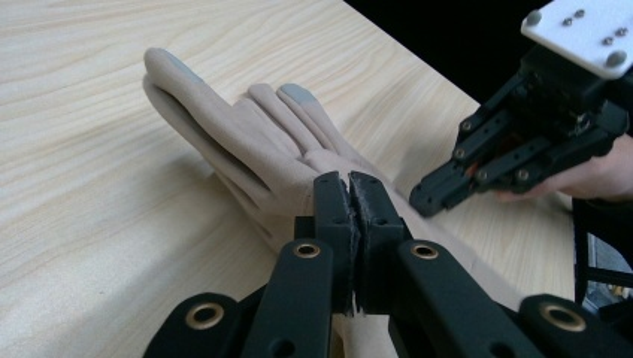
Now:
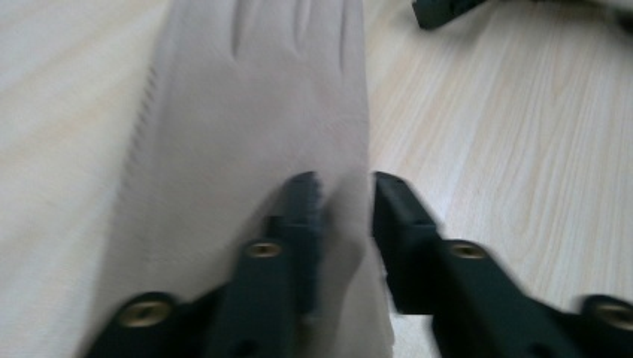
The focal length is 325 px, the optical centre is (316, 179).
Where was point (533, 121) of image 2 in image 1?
[485, 270]
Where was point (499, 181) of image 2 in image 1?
hidden
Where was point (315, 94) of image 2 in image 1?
hidden
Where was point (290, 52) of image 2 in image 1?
hidden
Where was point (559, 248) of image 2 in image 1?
out of view
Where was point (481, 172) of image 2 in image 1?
hidden
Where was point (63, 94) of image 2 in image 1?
[126, 195]
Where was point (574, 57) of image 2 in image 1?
[515, 220]
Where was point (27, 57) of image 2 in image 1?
[105, 160]
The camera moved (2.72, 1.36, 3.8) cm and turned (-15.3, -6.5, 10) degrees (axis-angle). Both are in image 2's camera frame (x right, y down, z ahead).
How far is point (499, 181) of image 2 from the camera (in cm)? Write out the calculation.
Match in image 1: hidden, so can't triangulate
Depth by eye ≈ 16.5 cm
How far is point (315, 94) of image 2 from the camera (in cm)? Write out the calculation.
Match in image 1: hidden, so can't triangulate
Depth by eye ≈ 16.0 cm
